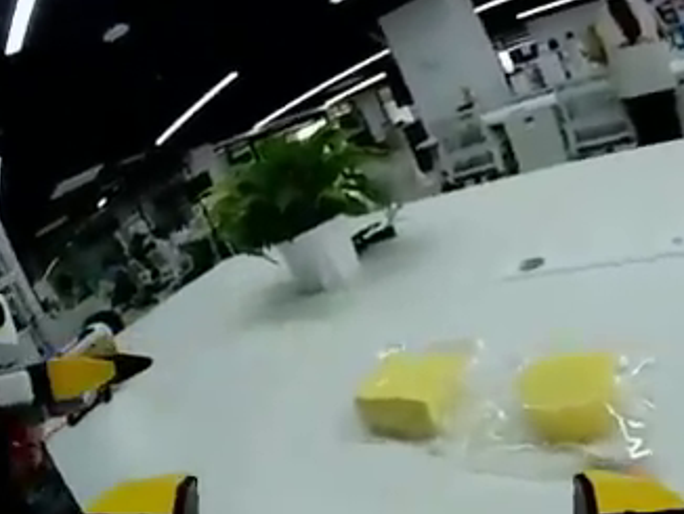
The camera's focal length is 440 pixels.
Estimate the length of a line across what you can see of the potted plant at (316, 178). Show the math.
Physical span ≈ 26.7 cm
Endpoints: (273, 250), (342, 137)
Span in pixels = sqrt((342 - 273)^2 + (250 - 137)^2) = 132 px
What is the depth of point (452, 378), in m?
0.39
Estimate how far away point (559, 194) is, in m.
0.85
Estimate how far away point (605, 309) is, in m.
0.43
